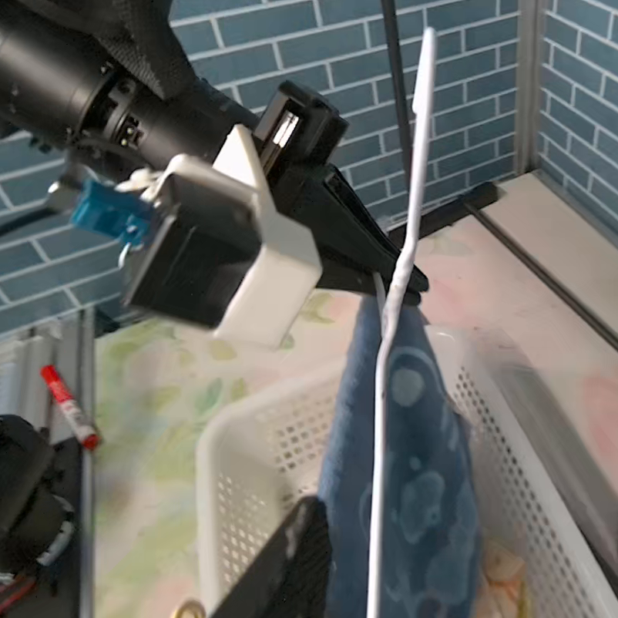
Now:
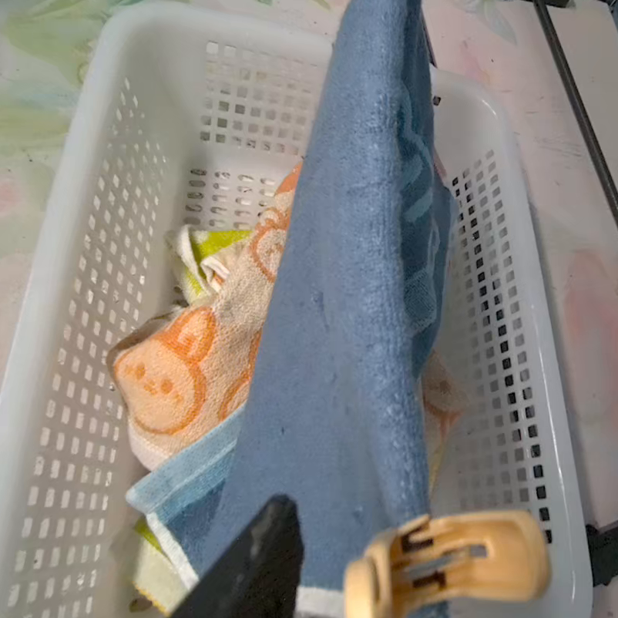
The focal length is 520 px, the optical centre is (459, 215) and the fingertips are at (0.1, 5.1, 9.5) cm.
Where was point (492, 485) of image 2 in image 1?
out of view
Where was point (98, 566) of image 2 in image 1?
out of view
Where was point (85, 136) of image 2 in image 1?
[206, 526]
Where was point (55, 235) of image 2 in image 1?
[209, 600]
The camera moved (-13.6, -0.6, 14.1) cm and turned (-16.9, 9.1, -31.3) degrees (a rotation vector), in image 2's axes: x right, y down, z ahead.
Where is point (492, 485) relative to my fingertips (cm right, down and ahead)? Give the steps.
In image 1: out of view, so can't triangulate
Depth ≈ 32.9 cm
Right of the camera ≈ 2.0 cm
Down from the camera ≈ 15.9 cm
Offset = (right, down, depth) - fingertips = (2.0, 15.9, 32.9) - (0.1, 5.1, 9.5) = (1.9, 10.8, 23.4) cm
If I closed now, would that point be between the fingertips? no
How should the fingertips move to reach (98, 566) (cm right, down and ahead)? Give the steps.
In image 1: out of view, so can't triangulate
Depth ≈ 25.5 cm
Right of the camera ≈ -17.9 cm
Down from the camera ≈ 16.1 cm
Offset = (right, down, depth) - fingertips = (-17.9, 16.1, 25.5) - (0.1, 5.1, 9.5) = (-18.0, 11.0, 16.0) cm
If I closed now, would that point be between the fingertips? no
